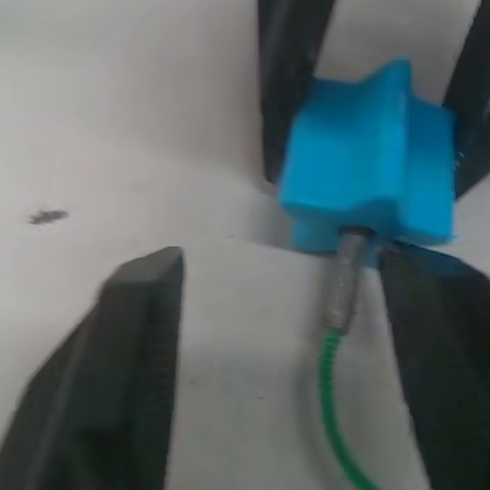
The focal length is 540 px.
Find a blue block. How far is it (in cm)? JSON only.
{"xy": [368, 155], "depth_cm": 9.4}
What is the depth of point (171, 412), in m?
0.080
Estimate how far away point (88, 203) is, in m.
0.116
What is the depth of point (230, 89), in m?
0.131
